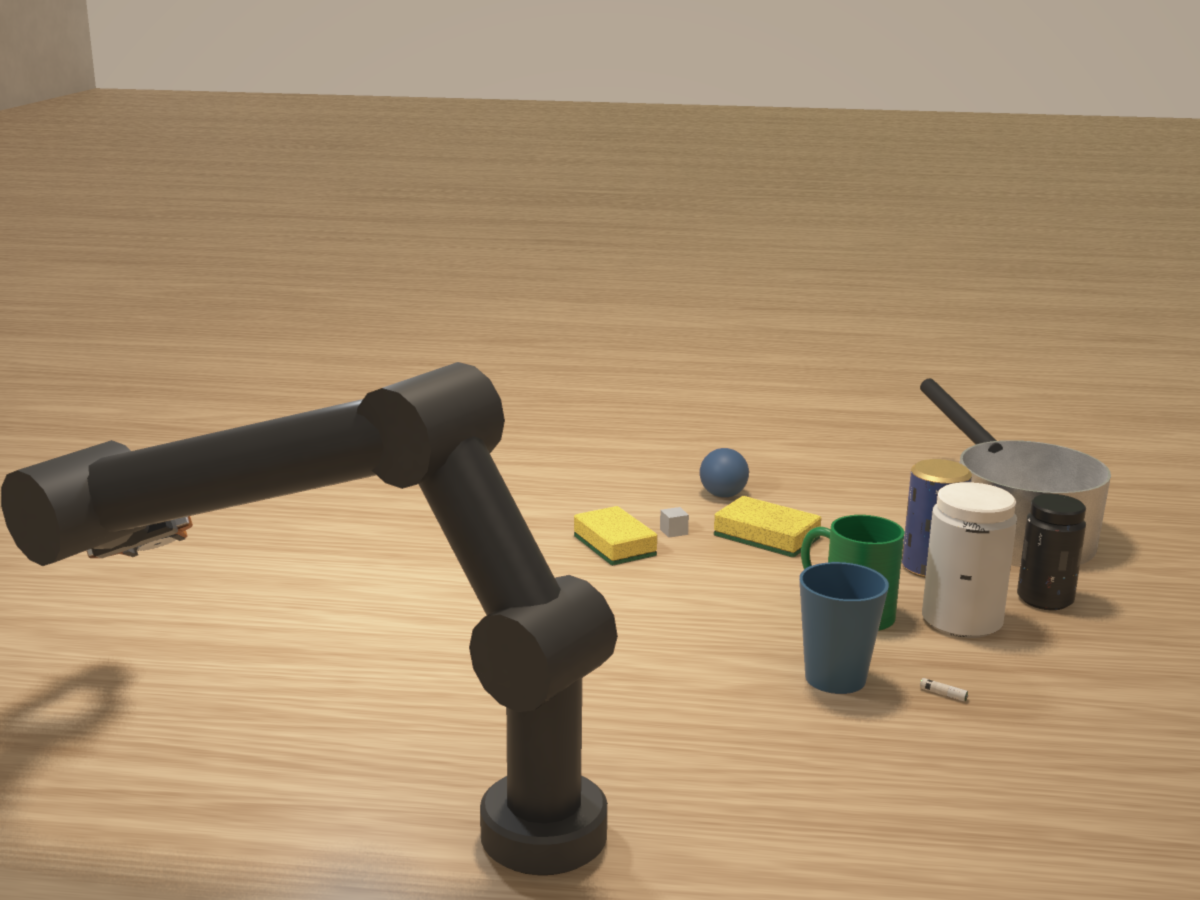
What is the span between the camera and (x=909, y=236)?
330.3 cm

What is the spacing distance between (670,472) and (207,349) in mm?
931

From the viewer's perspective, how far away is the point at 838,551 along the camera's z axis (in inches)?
55.57

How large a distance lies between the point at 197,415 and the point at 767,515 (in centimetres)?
88.9

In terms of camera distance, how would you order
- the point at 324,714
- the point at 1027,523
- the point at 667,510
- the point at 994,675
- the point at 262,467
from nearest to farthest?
the point at 262,467 < the point at 324,714 < the point at 994,675 < the point at 1027,523 < the point at 667,510

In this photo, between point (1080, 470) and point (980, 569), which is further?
point (1080, 470)

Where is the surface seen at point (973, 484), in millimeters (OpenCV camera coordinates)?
(387, 36, 1427)

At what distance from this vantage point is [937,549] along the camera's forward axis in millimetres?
1402

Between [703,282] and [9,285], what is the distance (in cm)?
138.6

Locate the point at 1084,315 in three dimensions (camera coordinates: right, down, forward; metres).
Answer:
(0.926, -0.257, 2.634)

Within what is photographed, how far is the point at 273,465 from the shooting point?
1.024m

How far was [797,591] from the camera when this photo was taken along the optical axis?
4.953 feet

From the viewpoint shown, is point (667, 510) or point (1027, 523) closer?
point (1027, 523)

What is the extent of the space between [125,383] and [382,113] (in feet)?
11.175

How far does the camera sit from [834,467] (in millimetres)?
1863

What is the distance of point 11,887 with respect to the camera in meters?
1.027

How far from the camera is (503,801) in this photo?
107.9 cm
